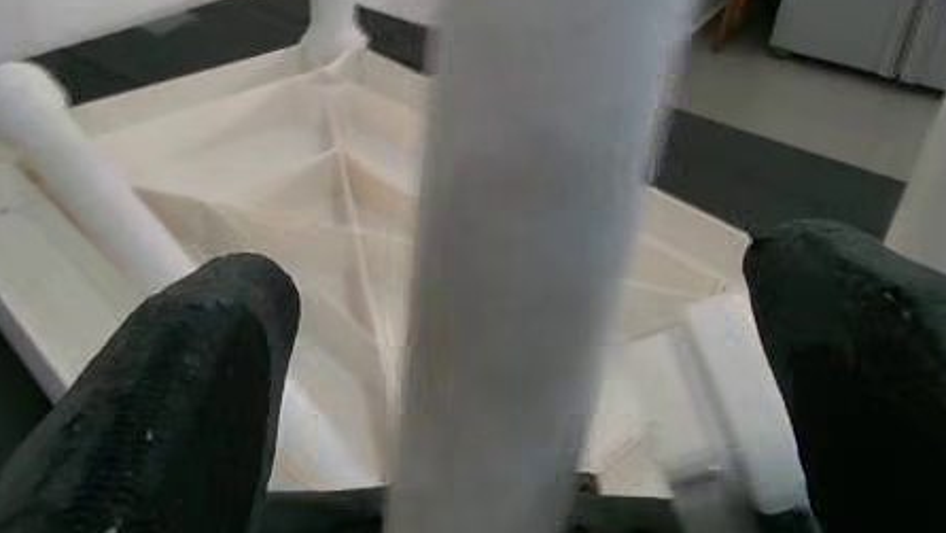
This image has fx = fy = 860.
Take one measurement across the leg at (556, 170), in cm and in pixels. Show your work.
Real span ≈ 2.6 cm
Edges: (425, 157), (642, 179)
Apparent span = sqrt((642 - 425)^2 + (179 - 157)^2) = 218 px
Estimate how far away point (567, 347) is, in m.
0.106
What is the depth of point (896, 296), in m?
0.073
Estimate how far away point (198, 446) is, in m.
0.070
